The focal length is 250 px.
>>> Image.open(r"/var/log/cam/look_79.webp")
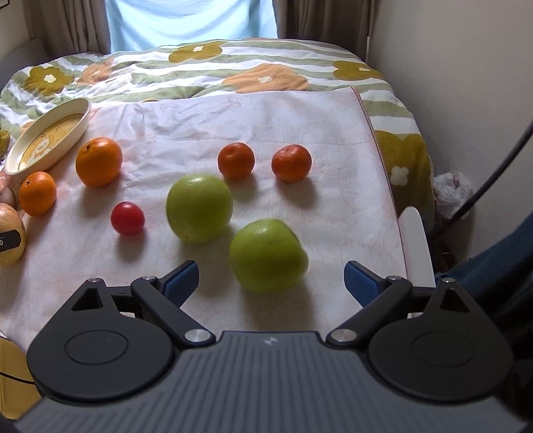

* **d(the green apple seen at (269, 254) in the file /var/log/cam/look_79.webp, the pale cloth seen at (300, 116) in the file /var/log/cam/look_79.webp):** 22.5 centimetres
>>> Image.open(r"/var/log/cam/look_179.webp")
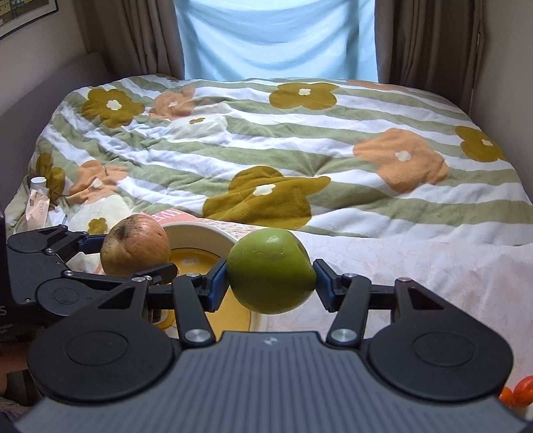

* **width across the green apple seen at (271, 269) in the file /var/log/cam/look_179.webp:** 4.3 centimetres
